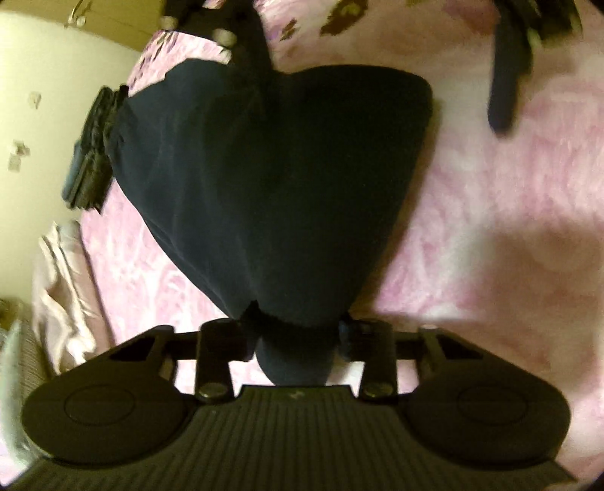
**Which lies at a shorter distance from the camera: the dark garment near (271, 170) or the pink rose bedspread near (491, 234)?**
That would be the pink rose bedspread.

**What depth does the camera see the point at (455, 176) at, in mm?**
Roughly 123 mm.

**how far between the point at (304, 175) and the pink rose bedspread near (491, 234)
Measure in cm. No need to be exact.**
I get 10 cm.

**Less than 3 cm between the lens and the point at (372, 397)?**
no

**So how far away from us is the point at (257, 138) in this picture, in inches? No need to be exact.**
I'd estimate 7 in.

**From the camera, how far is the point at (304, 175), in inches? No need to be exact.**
About 6 in from the camera.

